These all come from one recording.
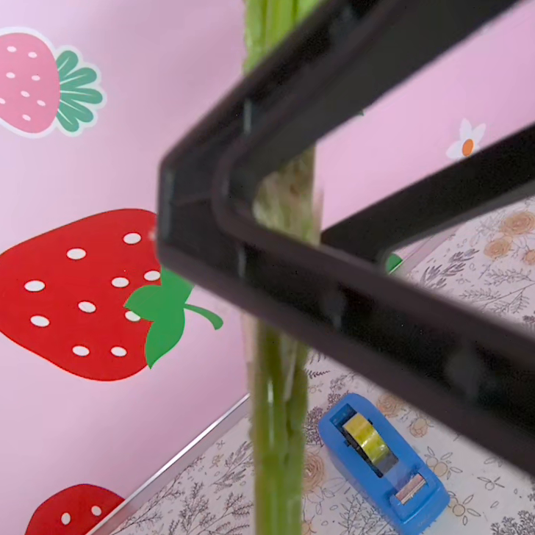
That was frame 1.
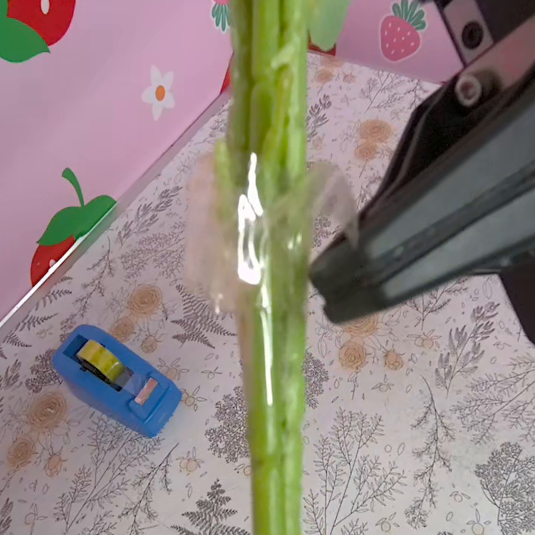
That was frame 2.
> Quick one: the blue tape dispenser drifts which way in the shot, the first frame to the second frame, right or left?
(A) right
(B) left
(B)
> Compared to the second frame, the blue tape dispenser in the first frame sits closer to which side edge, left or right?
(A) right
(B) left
(A)
